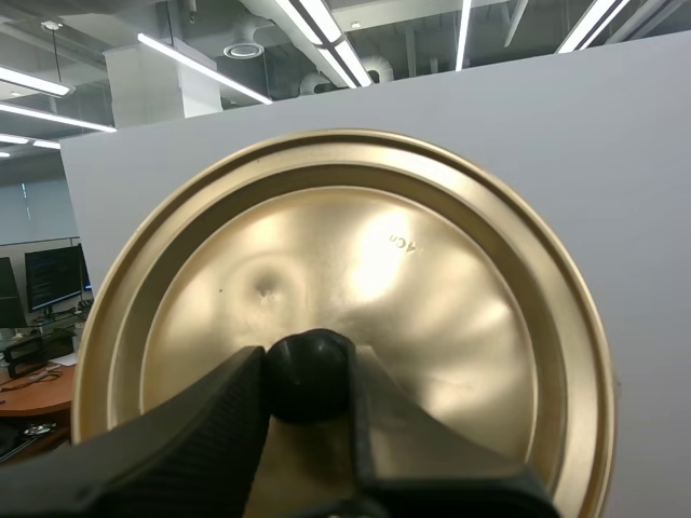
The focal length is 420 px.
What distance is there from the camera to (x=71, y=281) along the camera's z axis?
2995mm

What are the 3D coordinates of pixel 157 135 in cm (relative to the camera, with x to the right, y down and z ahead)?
(-23.6, -14.8, 50.2)

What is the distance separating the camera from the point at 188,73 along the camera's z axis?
144.12 inches

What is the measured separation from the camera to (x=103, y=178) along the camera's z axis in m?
0.529

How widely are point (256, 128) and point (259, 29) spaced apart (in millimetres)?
3834

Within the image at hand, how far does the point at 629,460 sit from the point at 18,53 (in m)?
5.182

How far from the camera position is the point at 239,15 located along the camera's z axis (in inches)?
140.13

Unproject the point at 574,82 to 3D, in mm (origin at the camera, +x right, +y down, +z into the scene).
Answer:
(223, -177, 418)

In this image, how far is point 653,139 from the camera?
415 mm

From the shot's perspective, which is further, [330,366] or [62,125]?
[62,125]

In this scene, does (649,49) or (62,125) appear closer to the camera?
(649,49)

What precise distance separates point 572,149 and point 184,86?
3.844m

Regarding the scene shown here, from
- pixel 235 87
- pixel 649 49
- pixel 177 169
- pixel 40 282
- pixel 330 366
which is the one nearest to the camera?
pixel 330 366

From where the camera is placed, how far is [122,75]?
3.638 metres

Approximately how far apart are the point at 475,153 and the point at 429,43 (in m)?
4.512

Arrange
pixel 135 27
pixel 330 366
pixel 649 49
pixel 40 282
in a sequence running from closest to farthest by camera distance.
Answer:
pixel 330 366 < pixel 649 49 < pixel 40 282 < pixel 135 27

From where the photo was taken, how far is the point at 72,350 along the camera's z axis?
2469 mm

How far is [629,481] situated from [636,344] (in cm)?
14.8

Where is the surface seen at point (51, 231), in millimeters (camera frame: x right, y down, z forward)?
(-2924, -258, 4025)

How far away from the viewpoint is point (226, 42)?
12.741 feet

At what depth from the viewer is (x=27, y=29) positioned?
369.5 centimetres

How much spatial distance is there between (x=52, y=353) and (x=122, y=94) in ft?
7.898

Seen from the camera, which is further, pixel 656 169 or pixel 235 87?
pixel 235 87
